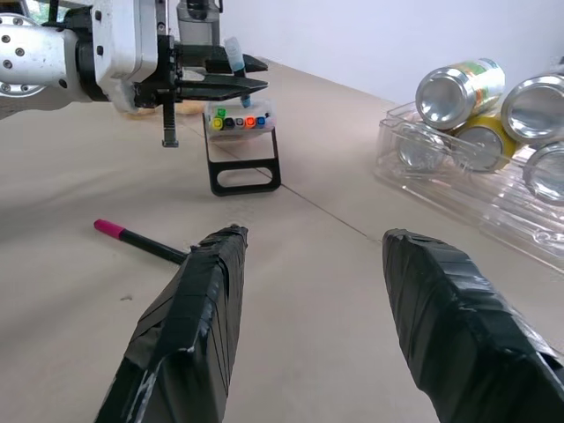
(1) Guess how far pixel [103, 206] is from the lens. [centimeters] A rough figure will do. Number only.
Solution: 34
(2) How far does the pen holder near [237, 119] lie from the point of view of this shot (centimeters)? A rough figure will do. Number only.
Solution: 34
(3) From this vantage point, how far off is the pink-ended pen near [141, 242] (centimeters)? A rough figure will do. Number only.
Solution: 29
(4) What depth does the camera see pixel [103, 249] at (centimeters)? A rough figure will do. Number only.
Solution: 29
